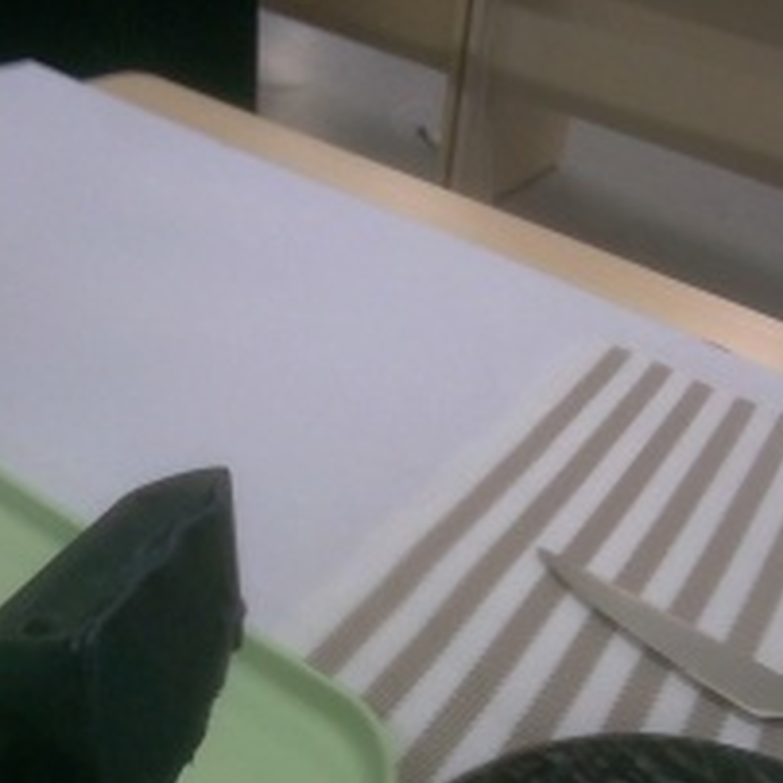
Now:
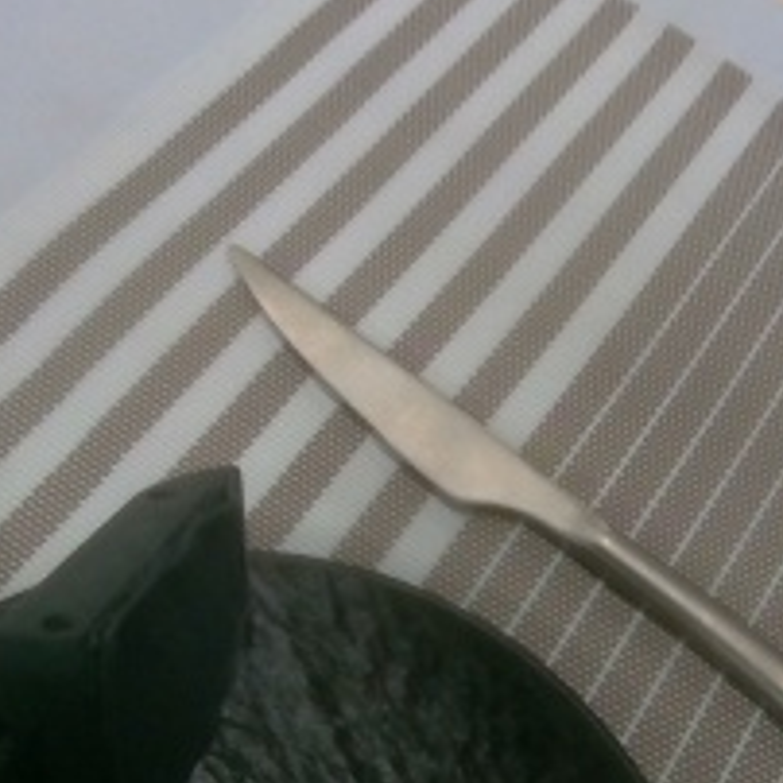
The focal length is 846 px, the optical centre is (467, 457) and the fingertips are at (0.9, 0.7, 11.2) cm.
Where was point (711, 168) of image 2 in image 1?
out of view
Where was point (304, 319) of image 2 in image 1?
[603, 592]
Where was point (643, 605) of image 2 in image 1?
out of view
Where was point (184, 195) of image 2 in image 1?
[495, 518]
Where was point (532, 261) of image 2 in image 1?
[745, 554]
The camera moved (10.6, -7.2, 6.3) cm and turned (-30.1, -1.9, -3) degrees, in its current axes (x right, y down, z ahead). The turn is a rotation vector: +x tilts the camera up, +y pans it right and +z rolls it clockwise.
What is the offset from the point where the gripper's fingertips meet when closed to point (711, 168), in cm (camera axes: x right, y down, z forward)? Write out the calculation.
In image 1: out of view, so can't triangulate
Depth by eye ≈ 26.8 cm
Right of the camera = (x - centre x) × depth / focal length = (711 - 467) × 26.8 / 846 = 7.7 cm
Down from the camera = (y - centre y) × depth / focal length = (168 - 457) × 26.8 / 846 = -9.2 cm
From the fingertips = (right, down, depth) - fingertips = (7.7, -9.2, 26.8) - (0.9, 0.7, 11.2) = (6.8, -9.9, 15.6) cm
Is that point where the fingertips would close? no
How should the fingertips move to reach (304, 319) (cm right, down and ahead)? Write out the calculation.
In image 1: (603, 592)
Lens distortion: small
With the camera's turn undone = (603, 592) rotated by (30.1, 1.9, 3) degrees = (646, 140)
Disparity in x = 646 - 304 = 342 px
Pixels from centre = 646 - 467 = 179 px
Depth = (focal length × move right - pixels from centre × move ahead) / disparity = (846 × 10.6 - 179 × 6.3) / 342 = (8967.6 - 1127.7) / 342 = 7839.9 / 342 = 22.9 cm
Right of the camera = (x - centre x) × depth / focal length = (304 - 467) × 22.9 / 846 = -4.4 cm
Down from the camera = (y - centre y) × depth / focal length = (319 - 457) × 22.9 / 846 = -3.7 cm
From the fingertips = (right, down, depth) - fingertips = (-4.4, -3.7, 22.9) - (0.9, 0.7, 11.2) = (-5.3, -4.4, 11.7) cm
Is that point where the fingertips would close? no
